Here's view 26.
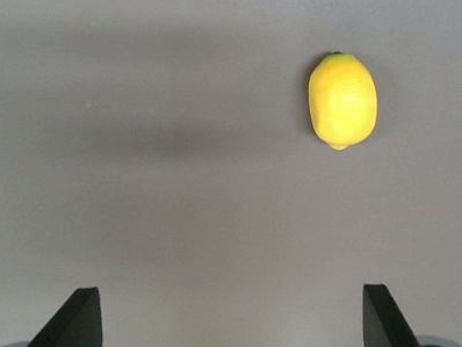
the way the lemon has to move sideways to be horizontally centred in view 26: left.
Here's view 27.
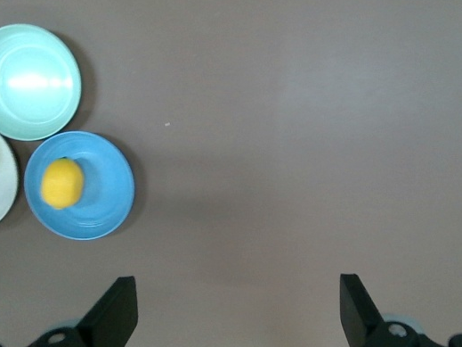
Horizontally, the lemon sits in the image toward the left.
